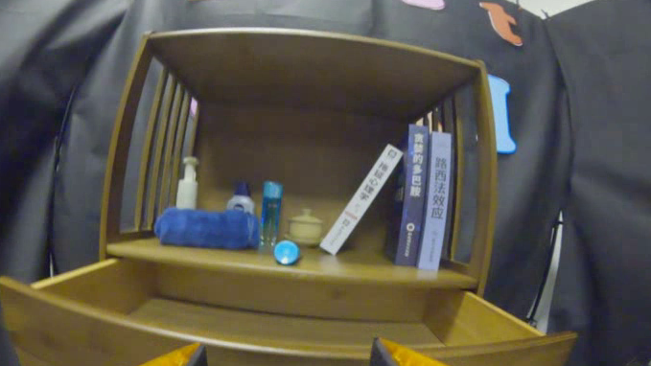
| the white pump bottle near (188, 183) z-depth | 0.600 m |
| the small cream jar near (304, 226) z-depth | 0.591 m |
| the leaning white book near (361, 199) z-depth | 0.549 m |
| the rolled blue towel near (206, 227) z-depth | 0.452 m |
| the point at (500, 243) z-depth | 0.804 m |
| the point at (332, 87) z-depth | 0.613 m |
